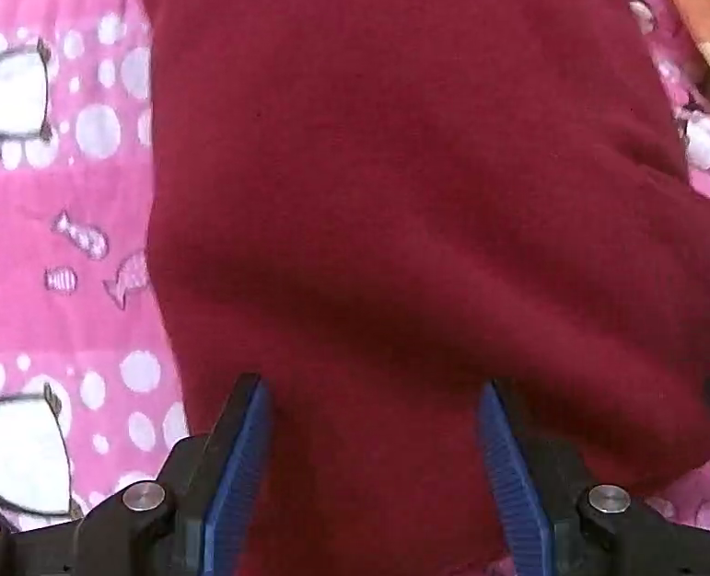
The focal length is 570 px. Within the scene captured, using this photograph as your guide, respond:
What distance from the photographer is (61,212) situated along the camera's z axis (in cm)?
18.7

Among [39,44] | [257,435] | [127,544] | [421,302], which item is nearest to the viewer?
[127,544]

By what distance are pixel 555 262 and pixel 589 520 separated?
75 mm

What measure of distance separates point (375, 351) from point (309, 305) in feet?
0.060

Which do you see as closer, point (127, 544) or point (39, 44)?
point (127, 544)

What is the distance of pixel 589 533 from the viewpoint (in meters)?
0.073

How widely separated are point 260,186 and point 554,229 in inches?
2.82

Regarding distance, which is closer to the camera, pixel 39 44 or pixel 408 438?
pixel 408 438

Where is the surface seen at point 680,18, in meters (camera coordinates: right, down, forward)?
(0.260, -0.213, 0.362)

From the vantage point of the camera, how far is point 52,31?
19.3 centimetres

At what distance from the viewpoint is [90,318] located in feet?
0.579

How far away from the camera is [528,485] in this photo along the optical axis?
0.277 feet

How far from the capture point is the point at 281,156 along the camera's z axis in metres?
0.125

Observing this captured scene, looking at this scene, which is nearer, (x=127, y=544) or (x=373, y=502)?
(x=127, y=544)

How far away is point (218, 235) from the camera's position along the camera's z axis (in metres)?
0.124

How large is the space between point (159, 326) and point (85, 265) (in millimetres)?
36

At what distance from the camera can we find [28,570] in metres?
0.066

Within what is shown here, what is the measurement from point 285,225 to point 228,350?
0.032 meters

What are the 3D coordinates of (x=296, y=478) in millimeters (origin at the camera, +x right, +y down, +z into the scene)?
(-14, 45, 127)

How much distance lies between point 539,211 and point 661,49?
37.5 cm

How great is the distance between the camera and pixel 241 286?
4.99 inches

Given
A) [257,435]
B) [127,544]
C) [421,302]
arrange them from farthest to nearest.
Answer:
[421,302], [257,435], [127,544]

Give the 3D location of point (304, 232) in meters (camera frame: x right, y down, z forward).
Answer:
(-0.011, -0.012, 0.123)
